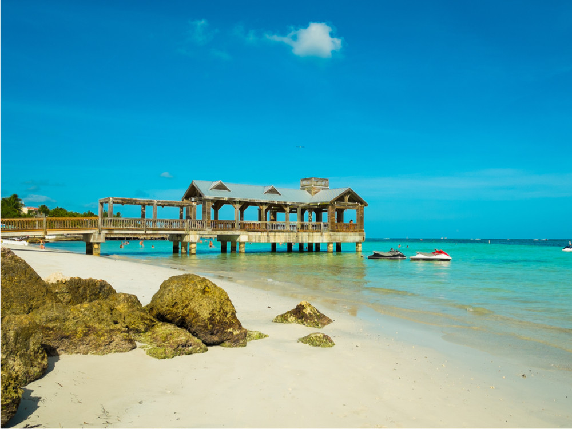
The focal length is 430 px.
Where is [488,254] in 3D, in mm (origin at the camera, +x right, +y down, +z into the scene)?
(25390, 4978, 53562)

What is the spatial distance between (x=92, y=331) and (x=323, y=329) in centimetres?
442

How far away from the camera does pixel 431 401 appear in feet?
16.4

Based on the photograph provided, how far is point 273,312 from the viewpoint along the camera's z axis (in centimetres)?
1016

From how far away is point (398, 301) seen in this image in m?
13.7

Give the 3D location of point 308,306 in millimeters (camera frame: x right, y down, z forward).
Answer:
(459, 1927, 8922)

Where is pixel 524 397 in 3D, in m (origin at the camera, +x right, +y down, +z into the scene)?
(2.97, 2.28, 5.32)

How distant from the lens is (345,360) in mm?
6449

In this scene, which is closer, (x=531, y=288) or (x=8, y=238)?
(x=531, y=288)

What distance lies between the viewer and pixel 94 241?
1187 inches

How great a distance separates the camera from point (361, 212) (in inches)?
1727

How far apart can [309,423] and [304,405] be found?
0.41 meters

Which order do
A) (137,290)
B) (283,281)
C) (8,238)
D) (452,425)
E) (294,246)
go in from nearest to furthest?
(452,425), (137,290), (283,281), (8,238), (294,246)

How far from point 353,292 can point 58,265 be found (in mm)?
11932

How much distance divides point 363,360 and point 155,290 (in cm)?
730

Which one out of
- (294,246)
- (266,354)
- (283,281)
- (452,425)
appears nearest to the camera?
(452,425)

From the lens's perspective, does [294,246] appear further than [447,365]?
Yes

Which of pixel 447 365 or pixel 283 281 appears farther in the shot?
pixel 283 281

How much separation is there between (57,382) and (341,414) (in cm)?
314

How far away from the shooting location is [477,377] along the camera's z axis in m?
6.02

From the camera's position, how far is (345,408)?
15.4 feet

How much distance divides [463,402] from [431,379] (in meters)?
0.79

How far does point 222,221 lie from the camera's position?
37.6m
